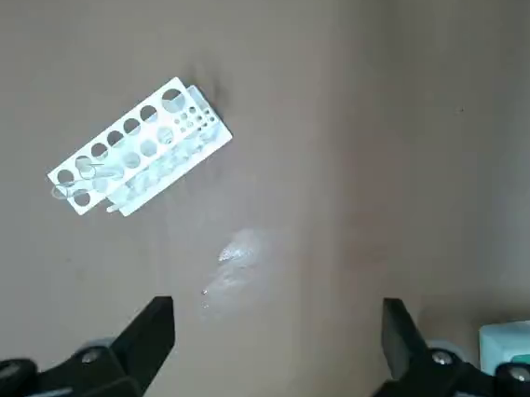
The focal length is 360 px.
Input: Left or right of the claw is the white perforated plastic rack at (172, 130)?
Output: left
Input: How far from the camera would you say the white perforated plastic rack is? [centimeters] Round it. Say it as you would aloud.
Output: forty-seven centimetres
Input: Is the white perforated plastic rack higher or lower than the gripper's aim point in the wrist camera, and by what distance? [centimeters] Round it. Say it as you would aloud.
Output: eight centimetres up
